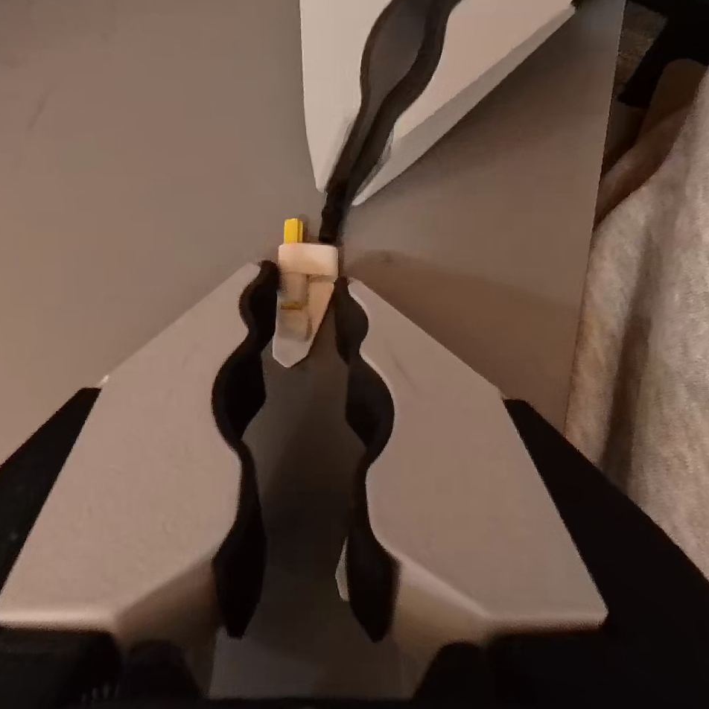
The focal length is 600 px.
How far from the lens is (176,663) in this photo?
59 mm

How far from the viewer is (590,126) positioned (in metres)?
0.185

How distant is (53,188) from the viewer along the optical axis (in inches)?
5.59

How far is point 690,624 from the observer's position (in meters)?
0.067

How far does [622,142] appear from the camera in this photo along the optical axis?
9.26 inches

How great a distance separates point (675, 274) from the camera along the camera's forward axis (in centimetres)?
15.4

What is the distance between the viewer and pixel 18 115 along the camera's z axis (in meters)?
0.143
